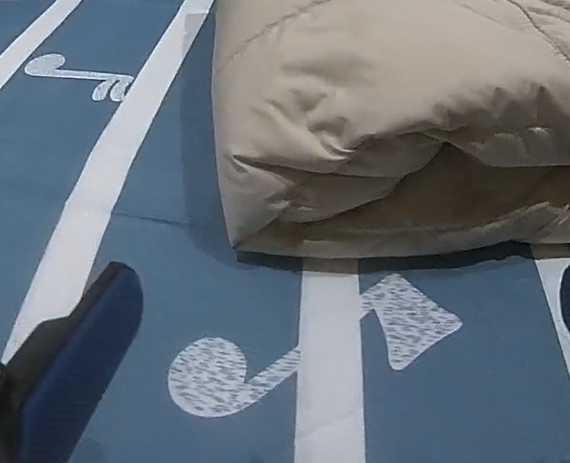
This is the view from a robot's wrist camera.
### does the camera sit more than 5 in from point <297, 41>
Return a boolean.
True

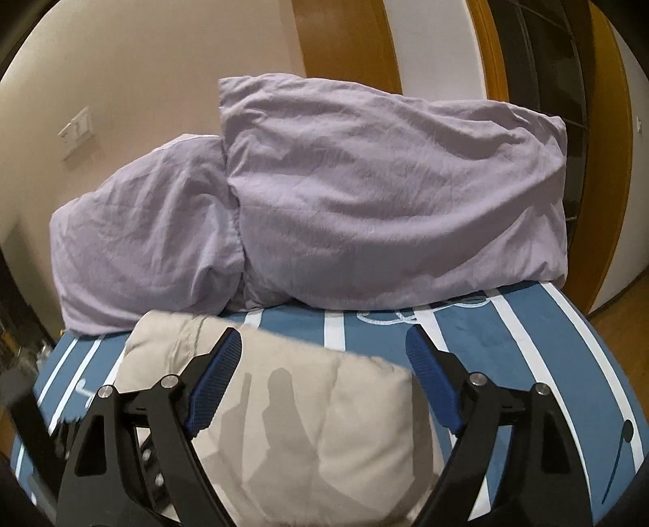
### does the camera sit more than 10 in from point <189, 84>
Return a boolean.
True

